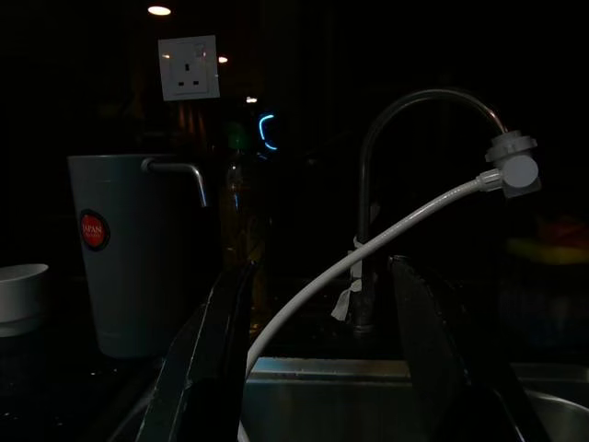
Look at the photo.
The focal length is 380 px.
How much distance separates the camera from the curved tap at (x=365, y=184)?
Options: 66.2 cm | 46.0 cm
46.0 cm
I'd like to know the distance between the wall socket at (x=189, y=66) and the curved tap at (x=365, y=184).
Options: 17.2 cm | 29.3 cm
29.3 cm
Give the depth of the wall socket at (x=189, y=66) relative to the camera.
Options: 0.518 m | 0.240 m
0.518 m
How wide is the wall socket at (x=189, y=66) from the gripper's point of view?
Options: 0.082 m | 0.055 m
0.082 m
